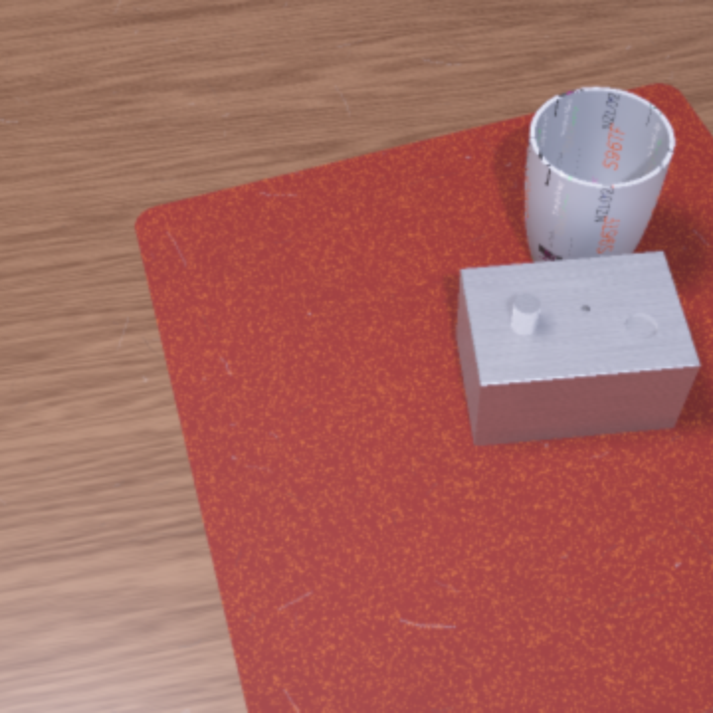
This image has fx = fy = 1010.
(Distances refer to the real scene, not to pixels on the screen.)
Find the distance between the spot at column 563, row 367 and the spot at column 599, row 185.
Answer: about 9.0 cm
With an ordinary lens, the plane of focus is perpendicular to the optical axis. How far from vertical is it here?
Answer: about 56 deg
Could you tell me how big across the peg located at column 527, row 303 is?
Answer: about 1.2 cm
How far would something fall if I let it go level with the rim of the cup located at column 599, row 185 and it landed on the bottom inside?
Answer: about 8.7 cm
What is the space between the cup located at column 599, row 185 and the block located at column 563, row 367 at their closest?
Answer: about 1.4 cm
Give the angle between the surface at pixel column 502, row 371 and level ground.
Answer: about 1 deg
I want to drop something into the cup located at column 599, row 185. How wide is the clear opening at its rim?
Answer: about 6.6 cm
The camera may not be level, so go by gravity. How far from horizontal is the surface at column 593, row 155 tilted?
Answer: about 86 deg
